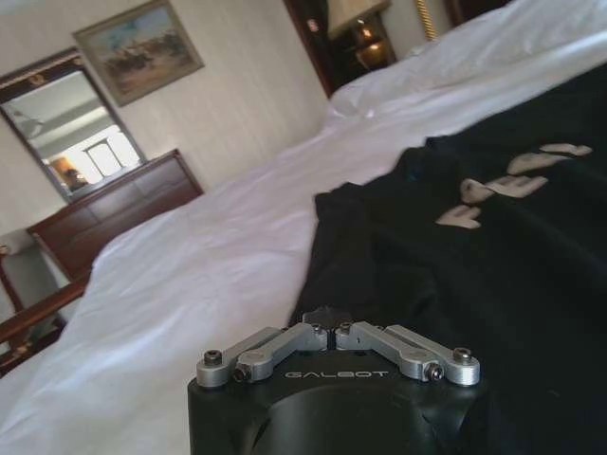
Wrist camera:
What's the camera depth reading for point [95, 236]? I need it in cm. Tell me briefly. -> Depth: 267.2 centimeters.
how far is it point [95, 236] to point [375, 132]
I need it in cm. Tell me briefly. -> 249.5 centimeters
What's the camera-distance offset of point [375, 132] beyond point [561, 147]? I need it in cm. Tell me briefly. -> My estimate is 47.6 centimeters.
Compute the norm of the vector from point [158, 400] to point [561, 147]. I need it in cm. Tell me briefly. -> About 42.1 centimeters, straight-line.
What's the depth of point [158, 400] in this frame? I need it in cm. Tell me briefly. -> That's 29.3 centimeters.
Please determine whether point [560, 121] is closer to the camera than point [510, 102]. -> Yes.
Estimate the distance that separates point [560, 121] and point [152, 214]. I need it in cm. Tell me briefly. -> About 279.6 centimeters apart.
